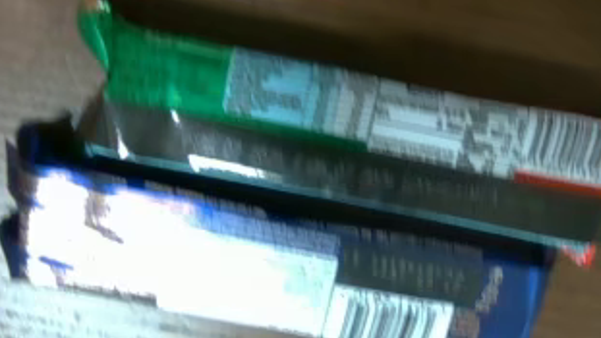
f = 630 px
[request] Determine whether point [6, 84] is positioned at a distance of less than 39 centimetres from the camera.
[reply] Yep.
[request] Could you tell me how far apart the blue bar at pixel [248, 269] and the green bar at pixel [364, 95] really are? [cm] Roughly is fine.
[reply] 5 centimetres.
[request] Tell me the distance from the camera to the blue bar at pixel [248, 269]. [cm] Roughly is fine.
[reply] 15 centimetres.
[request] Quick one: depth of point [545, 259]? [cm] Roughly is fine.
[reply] 15 centimetres.
